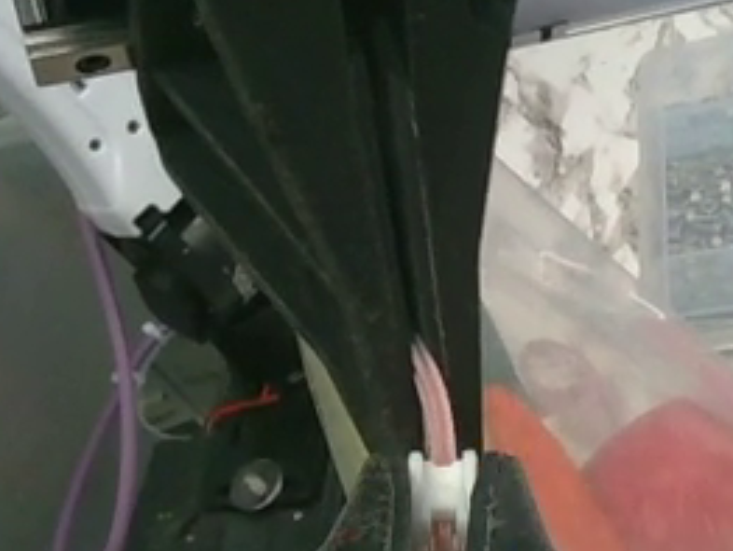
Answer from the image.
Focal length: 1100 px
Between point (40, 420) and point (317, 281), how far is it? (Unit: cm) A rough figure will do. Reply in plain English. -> Going straight from point (317, 281) to point (40, 420) covers 55 cm.
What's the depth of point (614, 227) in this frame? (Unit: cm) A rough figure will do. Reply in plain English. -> Point (614, 227) appears at a camera distance of 59 cm.
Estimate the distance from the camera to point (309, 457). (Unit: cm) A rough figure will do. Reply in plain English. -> From the viewpoint of this photo, point (309, 457) is 58 cm away.
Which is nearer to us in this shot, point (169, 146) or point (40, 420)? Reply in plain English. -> When point (169, 146) and point (40, 420) are compared by distance to the camera, the closer is point (169, 146).
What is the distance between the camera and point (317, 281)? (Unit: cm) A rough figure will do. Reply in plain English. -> Judging by eye, point (317, 281) is 18 cm from the camera.
